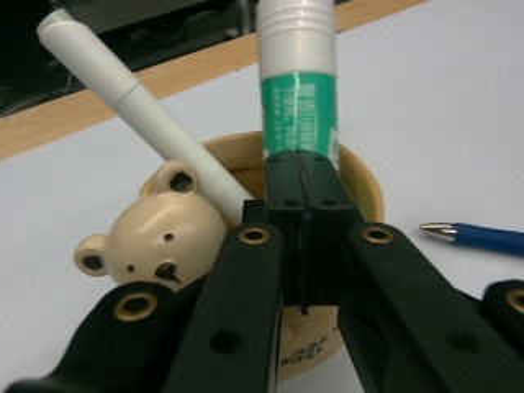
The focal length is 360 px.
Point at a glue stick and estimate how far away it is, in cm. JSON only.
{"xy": [295, 22], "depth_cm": 10.7}
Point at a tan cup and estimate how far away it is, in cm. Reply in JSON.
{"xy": [310, 336], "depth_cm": 11.4}
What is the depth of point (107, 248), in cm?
7.9
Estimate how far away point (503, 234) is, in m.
0.177
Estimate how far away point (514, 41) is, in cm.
33.1
